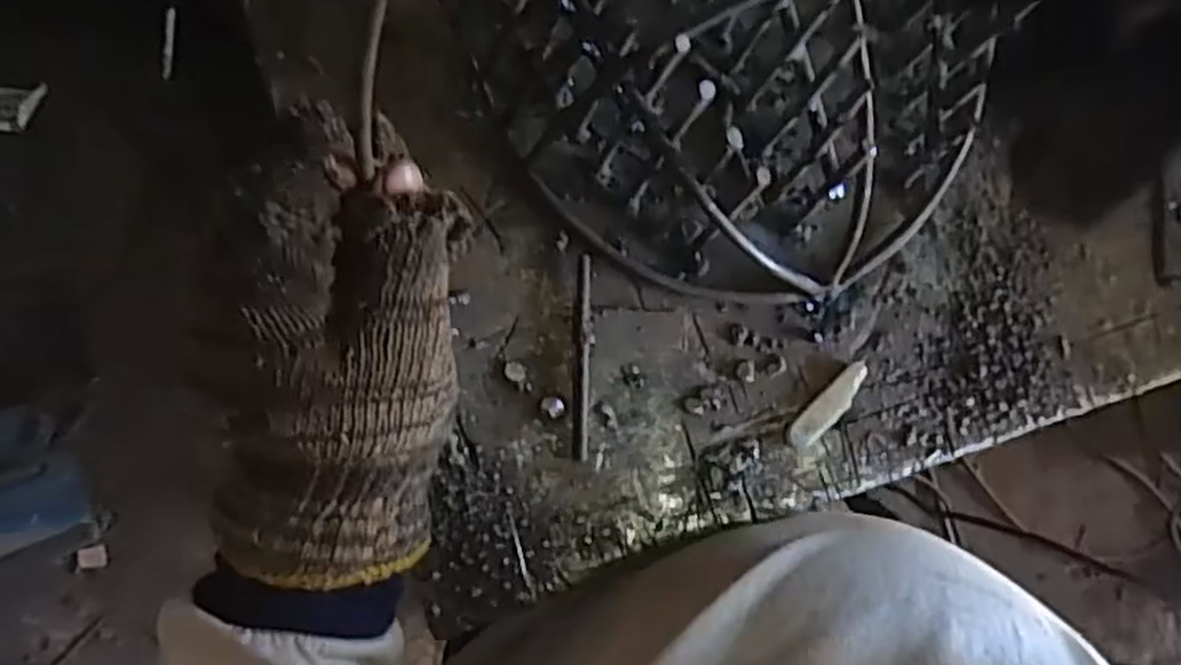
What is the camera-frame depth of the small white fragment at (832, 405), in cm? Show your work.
Edge pixels: (868, 368), (790, 445)
True span parallel to the image plane: about 4.8 cm
Apparent span = sqrt((868 - 790)^2 + (445 - 368)^2) = 110 px
Focal length: about 840 px
Distance = focal length * true span / apparent span = 840 * 4.8 / 110 = 36.7 cm
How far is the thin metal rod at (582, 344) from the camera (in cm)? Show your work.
Edge pixels: (585, 253), (579, 462)
True span parallel to the image plane: about 8.9 cm
Apparent span = sqrt((585 - 579)^2 + (462 - 253)^2) = 209 px
Distance = focal length * true span / apparent span = 840 * 8.9 / 209 = 35.8 cm
